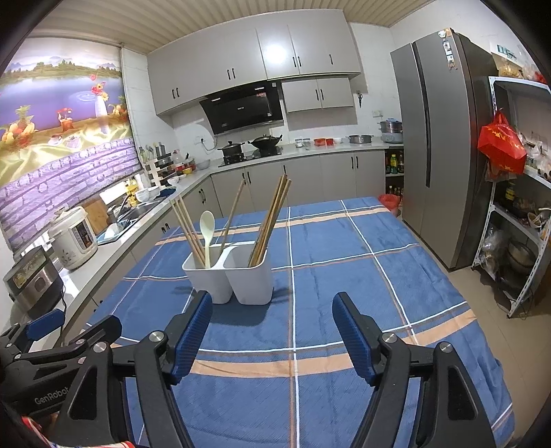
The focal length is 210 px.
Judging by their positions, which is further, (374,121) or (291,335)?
(374,121)

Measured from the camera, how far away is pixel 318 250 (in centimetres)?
48.6

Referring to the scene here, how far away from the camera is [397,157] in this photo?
6.693ft

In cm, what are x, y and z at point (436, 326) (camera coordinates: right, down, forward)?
(25.8, 13.8, 23.5)

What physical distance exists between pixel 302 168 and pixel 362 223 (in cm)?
173.0

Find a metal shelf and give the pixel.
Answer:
[517,214]

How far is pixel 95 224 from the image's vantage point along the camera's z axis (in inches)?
44.55

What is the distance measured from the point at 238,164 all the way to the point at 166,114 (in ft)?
4.273

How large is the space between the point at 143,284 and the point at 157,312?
0.138 m

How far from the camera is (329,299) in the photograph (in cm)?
35.2

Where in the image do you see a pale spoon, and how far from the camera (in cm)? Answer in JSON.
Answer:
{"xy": [207, 231], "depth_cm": 41.2}

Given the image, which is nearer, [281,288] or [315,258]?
[281,288]

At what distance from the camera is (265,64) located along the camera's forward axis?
5.592 ft

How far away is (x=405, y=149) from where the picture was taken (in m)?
1.559

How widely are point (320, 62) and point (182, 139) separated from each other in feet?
6.616

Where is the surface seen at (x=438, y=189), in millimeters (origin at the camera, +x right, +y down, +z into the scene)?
(1273, -373, 1213)

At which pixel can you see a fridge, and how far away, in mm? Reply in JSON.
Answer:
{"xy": [437, 145], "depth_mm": 1076}

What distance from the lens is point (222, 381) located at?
0.247m

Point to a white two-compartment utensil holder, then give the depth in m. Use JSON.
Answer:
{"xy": [229, 277], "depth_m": 0.341}

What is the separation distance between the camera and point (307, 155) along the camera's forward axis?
2.063 m

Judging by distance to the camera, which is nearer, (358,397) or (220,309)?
(358,397)
